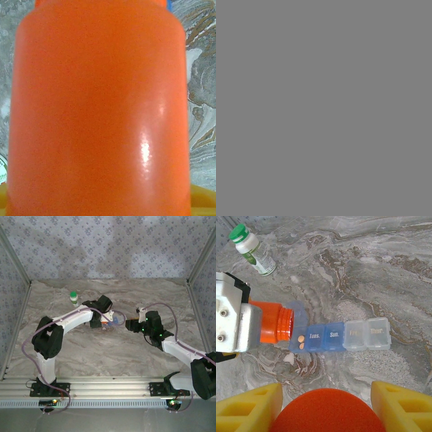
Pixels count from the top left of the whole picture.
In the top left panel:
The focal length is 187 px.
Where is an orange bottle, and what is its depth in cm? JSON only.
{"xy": [97, 114], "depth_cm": 4.5}
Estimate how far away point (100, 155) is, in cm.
4.5
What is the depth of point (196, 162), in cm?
13.7
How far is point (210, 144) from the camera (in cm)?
12.6
